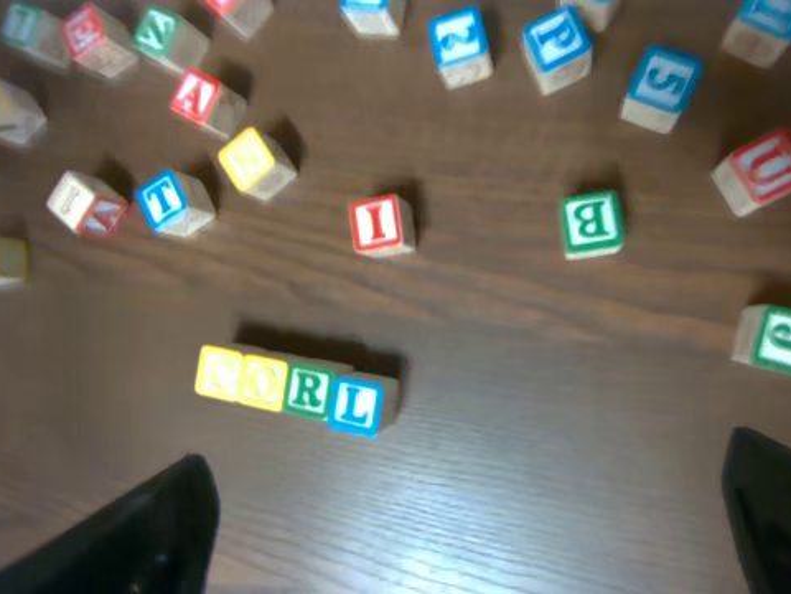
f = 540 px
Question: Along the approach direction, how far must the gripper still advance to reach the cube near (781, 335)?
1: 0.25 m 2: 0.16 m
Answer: 2: 0.16 m

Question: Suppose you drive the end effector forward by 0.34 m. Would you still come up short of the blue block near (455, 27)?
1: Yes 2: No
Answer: 2: No

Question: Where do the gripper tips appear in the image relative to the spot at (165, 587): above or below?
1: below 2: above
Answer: 2: above

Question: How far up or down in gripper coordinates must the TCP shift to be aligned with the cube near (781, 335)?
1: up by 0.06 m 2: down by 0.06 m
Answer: 2: down by 0.06 m

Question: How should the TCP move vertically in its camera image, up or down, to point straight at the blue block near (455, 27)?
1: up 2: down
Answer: 1: up

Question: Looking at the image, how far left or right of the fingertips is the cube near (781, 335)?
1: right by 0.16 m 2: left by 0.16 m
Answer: 1: right by 0.16 m

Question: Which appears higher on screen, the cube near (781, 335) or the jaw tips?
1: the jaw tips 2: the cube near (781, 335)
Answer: 2: the cube near (781, 335)

